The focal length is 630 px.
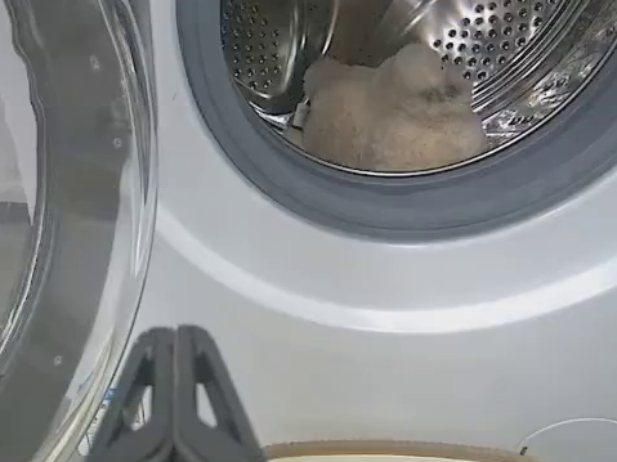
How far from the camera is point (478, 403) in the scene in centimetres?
59.4

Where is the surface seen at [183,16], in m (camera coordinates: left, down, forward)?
(0.084, -0.143, 0.429)

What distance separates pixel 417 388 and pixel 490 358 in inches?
2.62

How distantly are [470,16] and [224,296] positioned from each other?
0.478 metres

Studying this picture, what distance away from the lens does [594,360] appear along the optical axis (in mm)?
567

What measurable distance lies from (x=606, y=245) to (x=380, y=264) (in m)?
0.166

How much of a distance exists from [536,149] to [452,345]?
0.551ft

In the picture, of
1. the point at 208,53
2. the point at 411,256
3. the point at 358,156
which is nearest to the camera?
the point at 208,53

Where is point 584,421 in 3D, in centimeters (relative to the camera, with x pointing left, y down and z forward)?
(-24.7, 17.4, 60.5)

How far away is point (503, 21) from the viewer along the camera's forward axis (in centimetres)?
79.1

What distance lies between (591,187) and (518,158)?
56mm

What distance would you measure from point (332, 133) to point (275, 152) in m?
0.244

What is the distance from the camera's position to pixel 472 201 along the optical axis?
512 mm

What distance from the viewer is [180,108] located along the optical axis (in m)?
0.463

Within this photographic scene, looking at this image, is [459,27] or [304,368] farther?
[459,27]

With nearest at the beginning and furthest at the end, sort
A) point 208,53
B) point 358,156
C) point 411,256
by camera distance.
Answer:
1. point 208,53
2. point 411,256
3. point 358,156

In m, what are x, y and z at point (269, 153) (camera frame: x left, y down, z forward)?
(0.030, -0.057, 0.485)

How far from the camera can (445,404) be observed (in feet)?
1.947

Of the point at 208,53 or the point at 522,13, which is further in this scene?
the point at 522,13

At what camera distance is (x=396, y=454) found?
547 mm

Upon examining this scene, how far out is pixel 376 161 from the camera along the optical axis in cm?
67.0

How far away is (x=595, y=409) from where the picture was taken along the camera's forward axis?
599 mm
